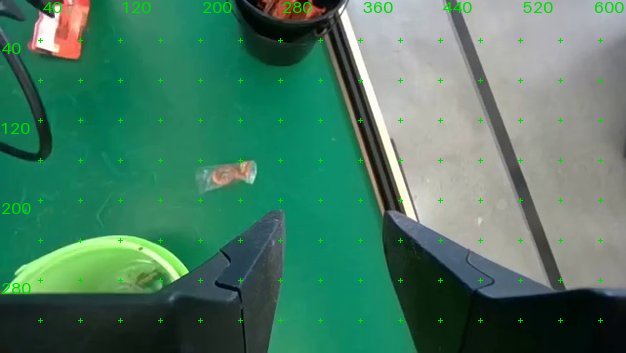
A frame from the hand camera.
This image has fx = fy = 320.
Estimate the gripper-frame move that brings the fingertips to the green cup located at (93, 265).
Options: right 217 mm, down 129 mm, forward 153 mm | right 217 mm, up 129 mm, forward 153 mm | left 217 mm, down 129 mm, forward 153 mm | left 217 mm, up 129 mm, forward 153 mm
left 217 mm, down 129 mm, forward 153 mm
